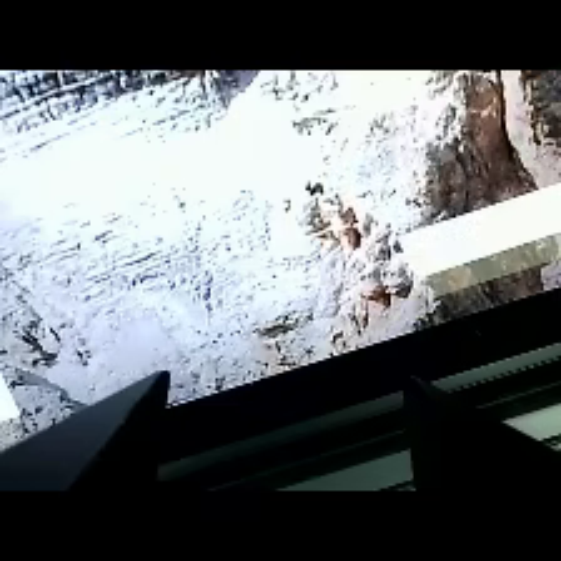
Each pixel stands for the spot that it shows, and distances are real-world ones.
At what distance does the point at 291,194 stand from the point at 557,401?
8.76 inches

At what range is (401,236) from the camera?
1.133ft

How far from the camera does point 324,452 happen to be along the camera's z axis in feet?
1.256

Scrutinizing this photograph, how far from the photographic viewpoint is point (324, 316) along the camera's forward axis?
35.5 cm

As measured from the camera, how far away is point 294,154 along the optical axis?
0.326 m

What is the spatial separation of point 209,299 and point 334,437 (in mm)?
121

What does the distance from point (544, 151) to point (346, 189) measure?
115mm

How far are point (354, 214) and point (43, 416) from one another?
0.713 ft

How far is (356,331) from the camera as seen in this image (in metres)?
0.360

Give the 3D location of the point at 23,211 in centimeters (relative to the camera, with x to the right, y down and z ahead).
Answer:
(-12.7, -4.2, 32.0)

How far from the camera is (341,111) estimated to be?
1.057ft

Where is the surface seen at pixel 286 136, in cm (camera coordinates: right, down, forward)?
(1.4, -8.3, 32.3)

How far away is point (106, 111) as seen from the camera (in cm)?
31.1

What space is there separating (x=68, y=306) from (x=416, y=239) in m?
0.202

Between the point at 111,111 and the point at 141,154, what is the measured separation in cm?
2.6

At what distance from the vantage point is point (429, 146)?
0.332m

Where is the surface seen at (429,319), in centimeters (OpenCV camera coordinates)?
(10.1, 1.8, 36.2)

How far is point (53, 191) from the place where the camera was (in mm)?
319
